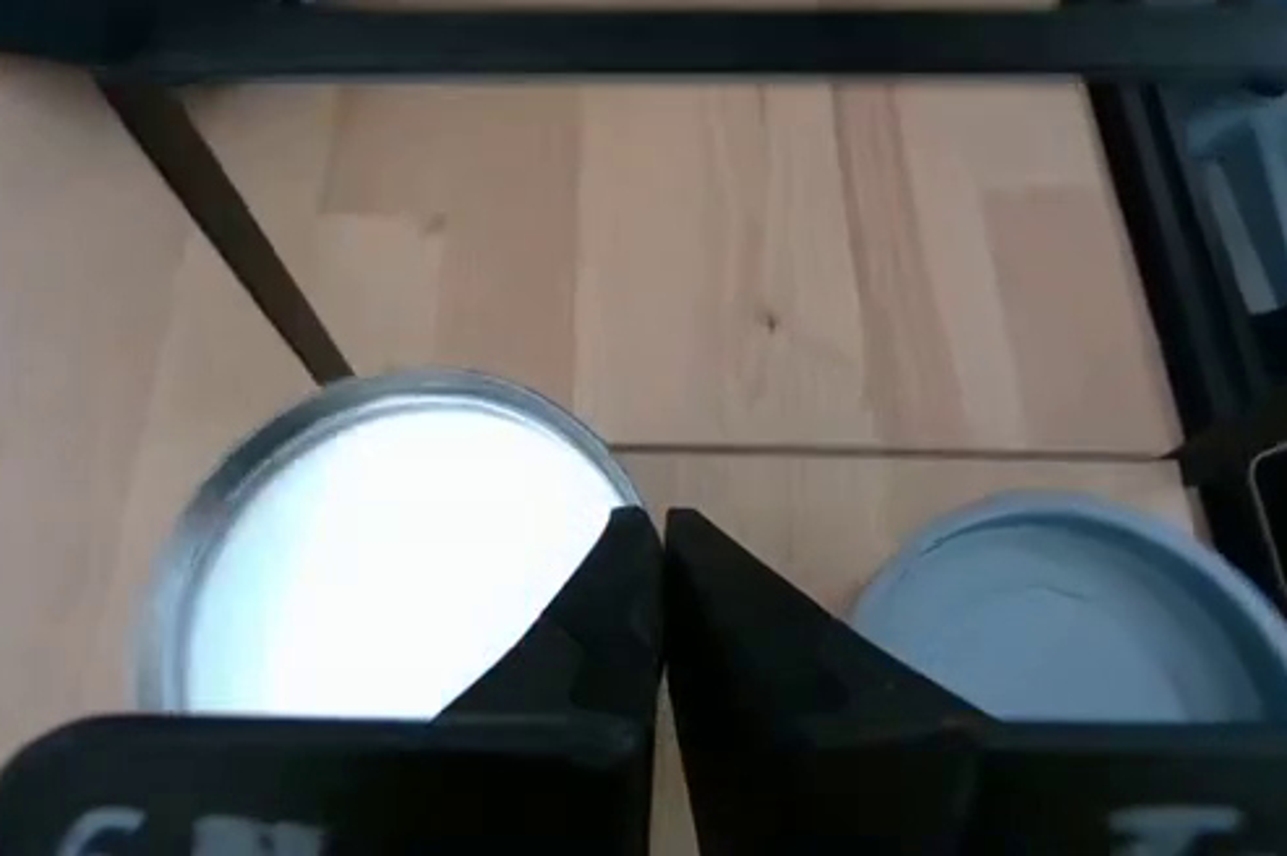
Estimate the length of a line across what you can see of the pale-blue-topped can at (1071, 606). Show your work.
Physical size ≈ 5.6 cm
Edges: (857, 601), (1278, 612)
Size in the image = √((1278 − 857)² + (612 − 601)²) = 421 px
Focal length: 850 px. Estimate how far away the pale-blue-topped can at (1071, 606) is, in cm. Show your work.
Distance = focal length × physical size / size in the image = 850 × 5.6 / 421 = 11.3 cm
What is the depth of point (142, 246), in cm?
30.3
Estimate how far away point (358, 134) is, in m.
0.318
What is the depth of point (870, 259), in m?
0.287
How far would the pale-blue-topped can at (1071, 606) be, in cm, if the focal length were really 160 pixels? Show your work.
Distance = focal length × physical size / size in the image = 160 × 5.6 / 421 = 2.1 cm
